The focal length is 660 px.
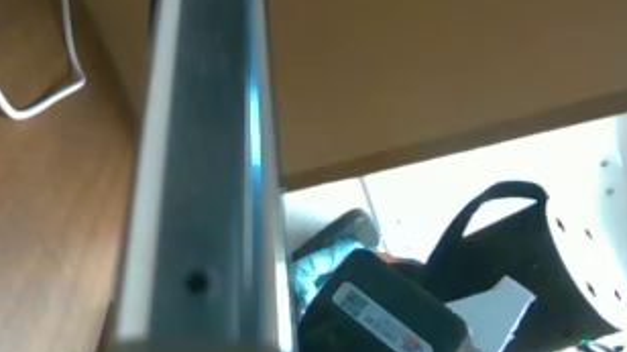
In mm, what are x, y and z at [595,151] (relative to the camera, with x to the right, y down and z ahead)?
(1036, -98, 2614)

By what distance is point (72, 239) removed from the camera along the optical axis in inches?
26.91

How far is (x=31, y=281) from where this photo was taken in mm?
582

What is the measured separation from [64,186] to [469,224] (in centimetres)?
51.0

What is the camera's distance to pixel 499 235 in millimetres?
290

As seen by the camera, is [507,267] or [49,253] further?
[49,253]

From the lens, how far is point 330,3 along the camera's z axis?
90.4cm

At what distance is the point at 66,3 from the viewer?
831 millimetres

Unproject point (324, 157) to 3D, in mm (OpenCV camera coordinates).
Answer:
(13, -29, 1014)

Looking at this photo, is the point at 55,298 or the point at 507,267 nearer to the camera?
the point at 507,267

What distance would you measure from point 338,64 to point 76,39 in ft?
1.200

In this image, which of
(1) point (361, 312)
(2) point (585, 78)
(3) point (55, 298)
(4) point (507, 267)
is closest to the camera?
(1) point (361, 312)

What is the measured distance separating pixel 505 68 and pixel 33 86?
628 millimetres

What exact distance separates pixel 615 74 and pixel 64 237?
2.481ft

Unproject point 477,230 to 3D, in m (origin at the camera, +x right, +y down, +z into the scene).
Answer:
(0.070, 0.023, 0.302)

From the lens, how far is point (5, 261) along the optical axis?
0.551 meters

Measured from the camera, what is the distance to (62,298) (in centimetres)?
62.8

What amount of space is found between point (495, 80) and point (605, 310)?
72.5 cm

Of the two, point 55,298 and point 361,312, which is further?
point 55,298

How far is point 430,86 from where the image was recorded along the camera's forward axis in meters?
0.961

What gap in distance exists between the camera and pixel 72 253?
0.675 m

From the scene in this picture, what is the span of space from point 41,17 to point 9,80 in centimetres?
15.0

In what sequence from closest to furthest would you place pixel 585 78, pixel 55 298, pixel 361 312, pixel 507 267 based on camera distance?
pixel 361 312 → pixel 507 267 → pixel 55 298 → pixel 585 78
